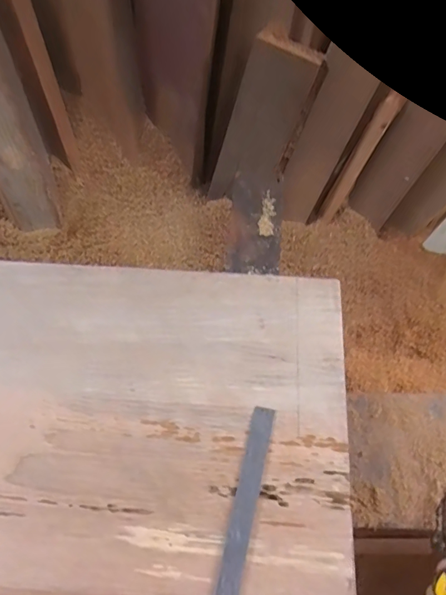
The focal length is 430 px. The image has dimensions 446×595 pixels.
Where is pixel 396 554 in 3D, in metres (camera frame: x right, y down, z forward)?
(0.422, 0.625, 1.050)

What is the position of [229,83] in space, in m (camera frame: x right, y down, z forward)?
(0.015, -0.446, 0.900)

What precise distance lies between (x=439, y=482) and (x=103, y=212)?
0.844 metres

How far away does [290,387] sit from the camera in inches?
22.69

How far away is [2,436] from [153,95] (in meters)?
0.727

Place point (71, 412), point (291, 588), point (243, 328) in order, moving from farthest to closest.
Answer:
1. point (243, 328)
2. point (71, 412)
3. point (291, 588)

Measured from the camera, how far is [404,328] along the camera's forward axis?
43.27 inches

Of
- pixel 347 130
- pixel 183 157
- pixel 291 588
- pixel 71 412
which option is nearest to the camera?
pixel 291 588

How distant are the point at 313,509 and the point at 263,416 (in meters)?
0.122

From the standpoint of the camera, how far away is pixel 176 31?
826 mm

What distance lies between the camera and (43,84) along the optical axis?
86.7cm

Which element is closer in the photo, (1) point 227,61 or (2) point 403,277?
(1) point 227,61

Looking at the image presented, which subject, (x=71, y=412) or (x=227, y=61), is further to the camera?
(x=227, y=61)

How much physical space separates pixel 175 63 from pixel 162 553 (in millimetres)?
856

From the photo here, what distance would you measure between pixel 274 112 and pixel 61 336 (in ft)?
1.880

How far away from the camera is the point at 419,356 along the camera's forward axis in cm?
109.6

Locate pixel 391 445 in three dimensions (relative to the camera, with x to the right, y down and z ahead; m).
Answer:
(0.233, 0.204, 0.596)

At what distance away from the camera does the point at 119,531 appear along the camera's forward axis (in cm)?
50.3

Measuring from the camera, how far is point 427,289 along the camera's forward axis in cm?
108.1

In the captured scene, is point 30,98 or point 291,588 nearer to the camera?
point 291,588

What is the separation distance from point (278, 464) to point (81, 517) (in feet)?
0.803

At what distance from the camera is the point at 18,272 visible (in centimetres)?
65.5

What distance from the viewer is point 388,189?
976mm
